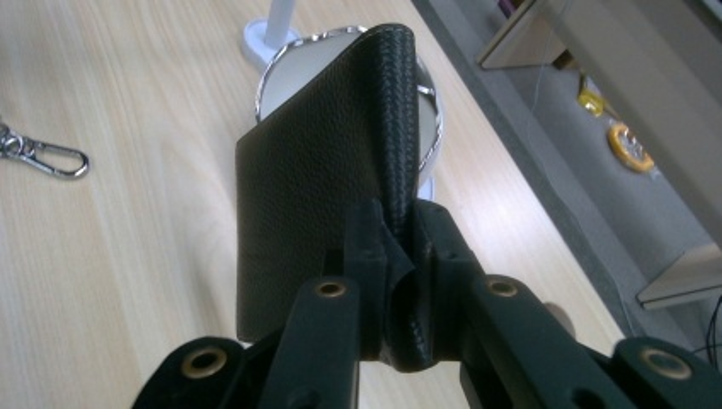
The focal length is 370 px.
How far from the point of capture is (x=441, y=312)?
0.250 feet

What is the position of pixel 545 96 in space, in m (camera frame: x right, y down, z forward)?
(0.939, -0.547, 1.866)

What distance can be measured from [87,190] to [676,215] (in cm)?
245.2

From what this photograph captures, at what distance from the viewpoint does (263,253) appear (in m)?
0.161

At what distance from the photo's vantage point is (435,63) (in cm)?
46.2

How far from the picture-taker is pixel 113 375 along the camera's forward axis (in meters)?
0.208

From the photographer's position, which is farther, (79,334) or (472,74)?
(472,74)

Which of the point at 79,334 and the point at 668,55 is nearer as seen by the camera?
the point at 79,334

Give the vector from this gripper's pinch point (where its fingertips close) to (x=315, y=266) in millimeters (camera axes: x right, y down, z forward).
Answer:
(-24, 14, 11)

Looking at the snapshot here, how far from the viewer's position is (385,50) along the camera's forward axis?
0.099 m

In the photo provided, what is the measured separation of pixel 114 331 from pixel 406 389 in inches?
7.72

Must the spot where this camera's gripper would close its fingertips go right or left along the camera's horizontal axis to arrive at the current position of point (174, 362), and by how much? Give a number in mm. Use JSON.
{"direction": "left", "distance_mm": 37}

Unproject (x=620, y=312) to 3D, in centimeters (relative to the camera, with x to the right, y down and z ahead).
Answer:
(99.3, 41.4, 140.0)

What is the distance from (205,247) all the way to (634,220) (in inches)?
79.20

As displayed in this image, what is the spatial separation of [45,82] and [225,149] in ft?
0.421

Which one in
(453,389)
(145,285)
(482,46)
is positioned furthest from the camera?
(482,46)

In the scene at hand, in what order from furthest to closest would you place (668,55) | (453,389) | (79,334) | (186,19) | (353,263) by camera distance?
(668,55) > (186,19) > (453,389) > (79,334) > (353,263)

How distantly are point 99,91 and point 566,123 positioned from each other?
200.7cm

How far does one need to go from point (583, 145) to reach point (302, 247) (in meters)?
2.044

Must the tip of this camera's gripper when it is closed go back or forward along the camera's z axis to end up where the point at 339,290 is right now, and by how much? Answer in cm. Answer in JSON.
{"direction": "back", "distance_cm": 4.3}

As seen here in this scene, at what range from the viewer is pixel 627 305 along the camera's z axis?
1.430m

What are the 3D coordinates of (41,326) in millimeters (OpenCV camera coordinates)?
(-178, 68, 205)

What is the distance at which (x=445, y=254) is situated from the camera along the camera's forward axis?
0.077 m

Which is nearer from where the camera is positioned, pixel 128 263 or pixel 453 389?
pixel 128 263

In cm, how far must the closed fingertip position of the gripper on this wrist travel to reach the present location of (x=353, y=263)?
4.0

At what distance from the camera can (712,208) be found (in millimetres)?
1208

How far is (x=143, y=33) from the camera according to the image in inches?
12.24
